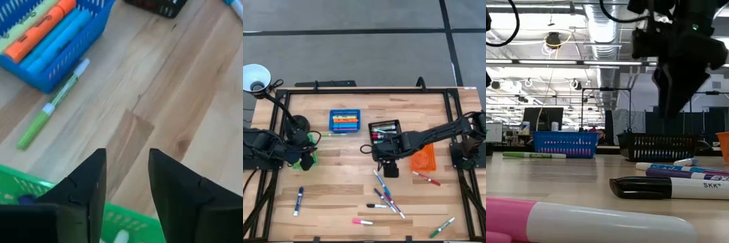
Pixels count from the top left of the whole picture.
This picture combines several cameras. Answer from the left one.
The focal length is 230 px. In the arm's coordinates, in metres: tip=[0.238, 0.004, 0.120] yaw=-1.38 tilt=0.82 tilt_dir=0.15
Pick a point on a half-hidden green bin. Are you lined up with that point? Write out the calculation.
Half-hidden green bin: pixel (17, 195)
Spot straight below the gripper: (113, 199)
Gap right in the picture ≈ -0.092 m
Gap up in the picture ≈ 0.002 m
Picture right, in the arm's axes = (cos(yaw), sin(yaw)) = (cos(-1.38), sin(-1.38)) = (0.190, -0.982)
Picture up, in the arm's axes = (-sin(yaw), cos(yaw)) = (0.982, 0.190)
Move = gap right × picture right + gap up × picture up = -0.092 × (0.190, -0.982) + 0.002 × (0.982, 0.190) = (-0.016, 0.091) m
Target = tip + move = (0.238, 0.004) + (-0.016, 0.091) = (0.222, 0.095) m
Length of the move = √((-0.016)² + 0.091²) = 0.092 m
Lined up (within 0.02 m)? 0.092 ≥ 0.02, so no
